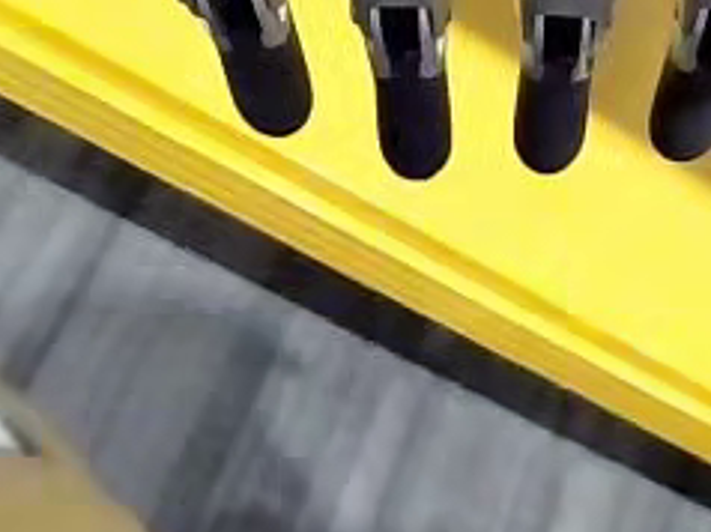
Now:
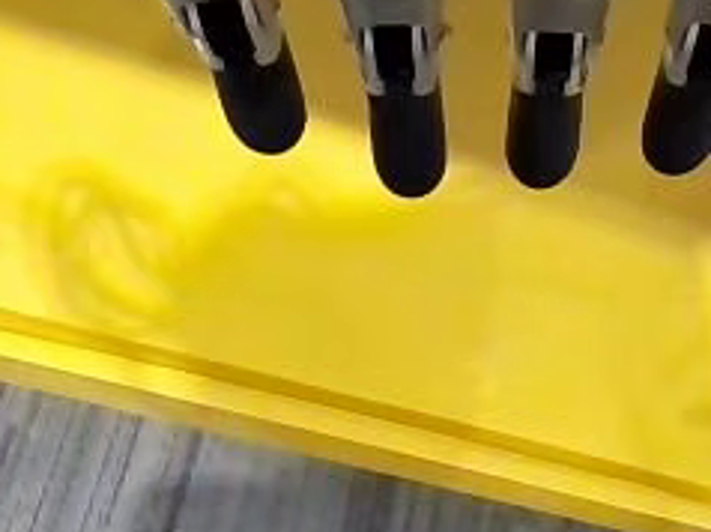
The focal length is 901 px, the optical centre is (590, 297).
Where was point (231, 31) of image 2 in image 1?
on the gripper
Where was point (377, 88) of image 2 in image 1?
on the gripper
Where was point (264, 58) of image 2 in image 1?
on the gripper
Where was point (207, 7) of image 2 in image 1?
on the gripper
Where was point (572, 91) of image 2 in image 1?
on the gripper
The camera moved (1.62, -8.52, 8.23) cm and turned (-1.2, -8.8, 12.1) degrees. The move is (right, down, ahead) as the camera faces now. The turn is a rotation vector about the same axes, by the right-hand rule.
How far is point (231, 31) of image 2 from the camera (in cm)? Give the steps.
Same point in image 1: it moves with the camera, so can't triangulate
Estimated depth ~ 13.9 cm
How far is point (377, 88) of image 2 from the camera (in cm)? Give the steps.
Same point in image 1: it moves with the camera, so can't triangulate
Estimated depth ~ 17.0 cm
